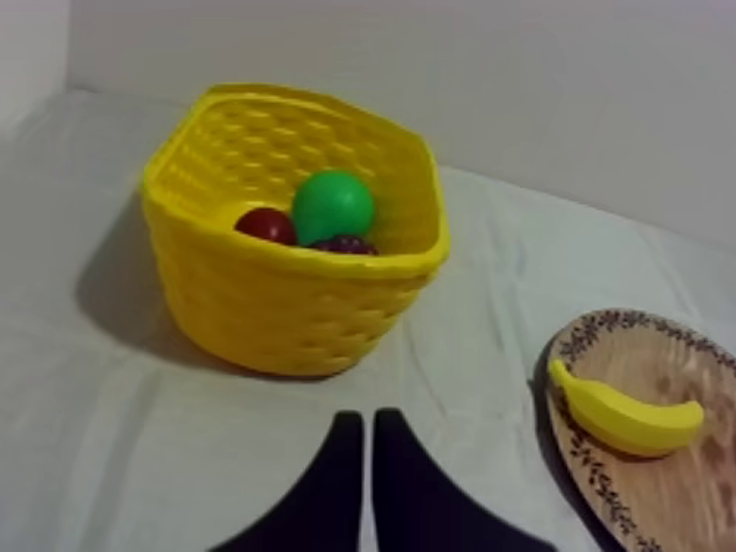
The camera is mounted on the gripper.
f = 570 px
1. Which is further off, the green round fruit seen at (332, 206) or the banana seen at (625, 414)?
The green round fruit is further away.
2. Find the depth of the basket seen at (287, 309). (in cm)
30.3 centimetres from the camera.
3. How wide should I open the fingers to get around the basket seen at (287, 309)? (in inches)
Around 7.1 inches across.
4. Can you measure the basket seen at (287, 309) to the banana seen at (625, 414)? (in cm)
~23.7 centimetres
